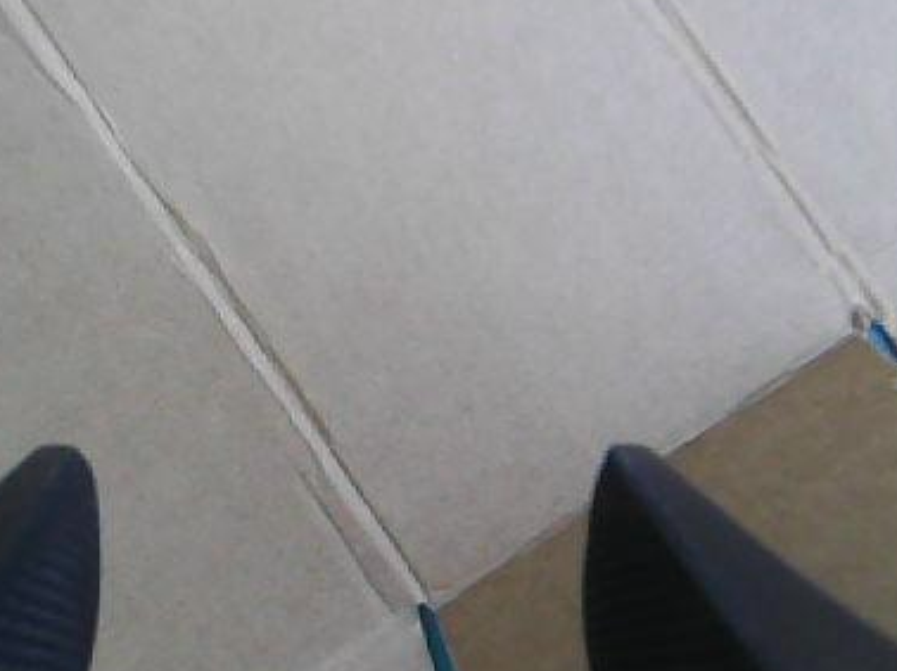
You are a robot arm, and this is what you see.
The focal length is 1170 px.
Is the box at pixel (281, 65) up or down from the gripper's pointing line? up
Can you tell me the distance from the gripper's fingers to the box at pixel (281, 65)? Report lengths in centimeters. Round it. 12 cm
